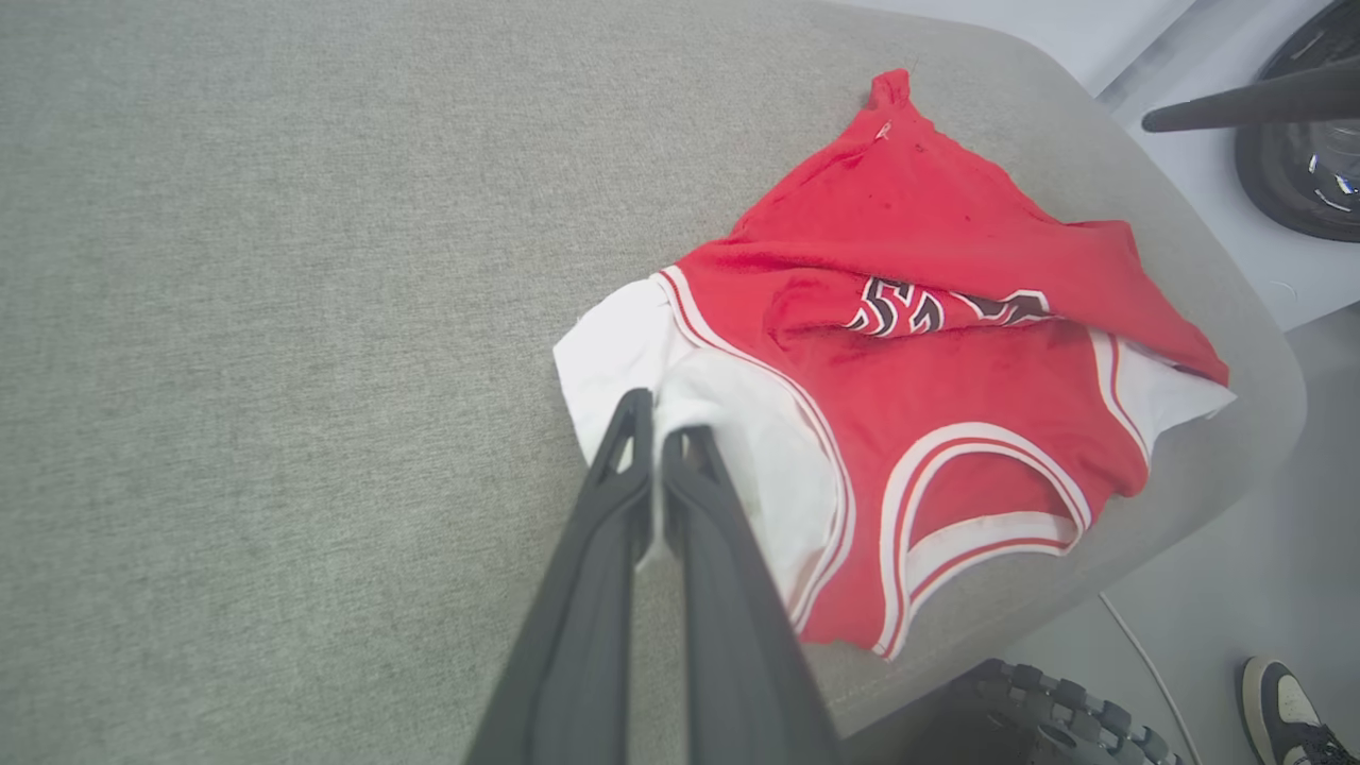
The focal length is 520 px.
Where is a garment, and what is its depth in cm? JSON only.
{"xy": [932, 354], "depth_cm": 27.8}
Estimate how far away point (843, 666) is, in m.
0.22
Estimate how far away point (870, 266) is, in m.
0.26
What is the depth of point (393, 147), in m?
0.25
